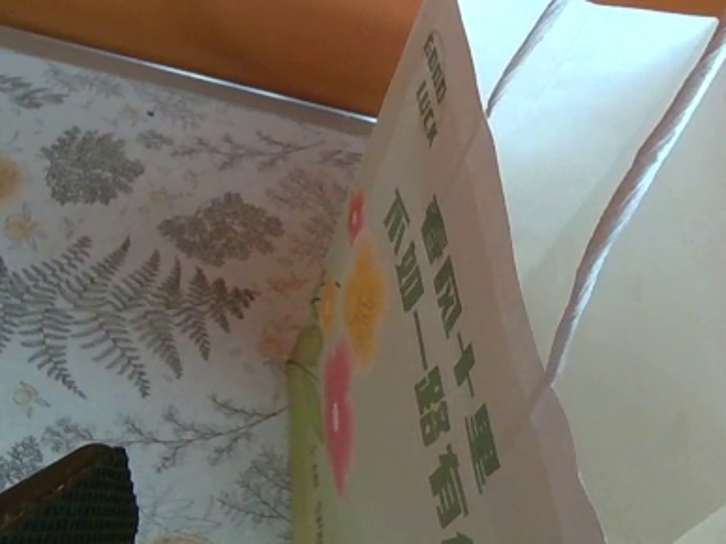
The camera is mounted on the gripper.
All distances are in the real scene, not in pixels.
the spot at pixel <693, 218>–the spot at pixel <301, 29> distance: 36.1 centimeters
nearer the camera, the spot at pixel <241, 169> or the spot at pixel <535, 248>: the spot at pixel <535, 248>
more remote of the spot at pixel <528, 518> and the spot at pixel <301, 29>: the spot at pixel <301, 29>
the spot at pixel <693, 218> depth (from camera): 25.1 centimeters
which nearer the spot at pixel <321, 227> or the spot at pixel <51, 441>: the spot at pixel <51, 441>
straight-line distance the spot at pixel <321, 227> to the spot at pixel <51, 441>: 20.3 centimeters
